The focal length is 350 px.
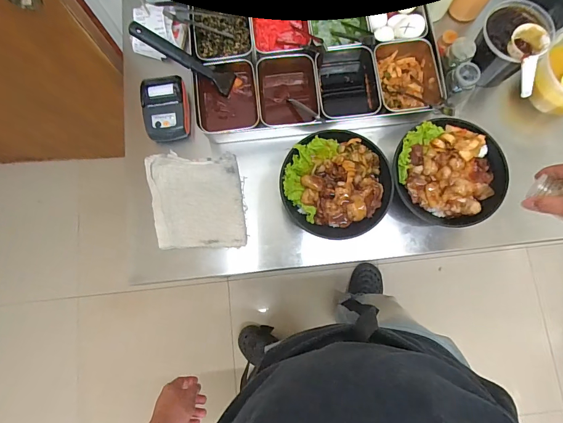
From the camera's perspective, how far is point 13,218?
126.2 centimetres

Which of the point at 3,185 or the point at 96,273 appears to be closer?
the point at 3,185

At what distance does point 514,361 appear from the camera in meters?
1.339

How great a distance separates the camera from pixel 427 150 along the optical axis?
59.2 centimetres

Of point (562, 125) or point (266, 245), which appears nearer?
point (562, 125)

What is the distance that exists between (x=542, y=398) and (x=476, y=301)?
39.7cm

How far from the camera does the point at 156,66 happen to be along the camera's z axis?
669 millimetres

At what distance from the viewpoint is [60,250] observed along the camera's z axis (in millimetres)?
1431

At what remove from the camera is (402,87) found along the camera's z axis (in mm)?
634

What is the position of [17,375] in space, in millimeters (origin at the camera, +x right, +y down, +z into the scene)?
(-943, 586, 1250)

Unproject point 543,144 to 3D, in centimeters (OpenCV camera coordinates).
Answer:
(54.5, -13.9, 72.7)

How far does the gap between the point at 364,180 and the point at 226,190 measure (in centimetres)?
23.9

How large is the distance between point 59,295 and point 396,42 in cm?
158.2

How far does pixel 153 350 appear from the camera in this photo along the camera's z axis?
1.446m

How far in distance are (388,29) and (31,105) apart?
42.82 inches

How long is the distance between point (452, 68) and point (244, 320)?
3.651ft

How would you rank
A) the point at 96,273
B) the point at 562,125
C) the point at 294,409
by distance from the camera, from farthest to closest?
the point at 96,273 → the point at 562,125 → the point at 294,409

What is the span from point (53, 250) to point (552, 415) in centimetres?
200.2

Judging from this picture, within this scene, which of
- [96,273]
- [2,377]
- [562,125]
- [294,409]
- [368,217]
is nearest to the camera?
[294,409]

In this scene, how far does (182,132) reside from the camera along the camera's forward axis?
0.622 metres

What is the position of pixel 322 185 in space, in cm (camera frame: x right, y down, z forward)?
(6.7, -4.3, 57.2)

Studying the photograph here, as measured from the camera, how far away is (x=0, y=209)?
48.70 inches
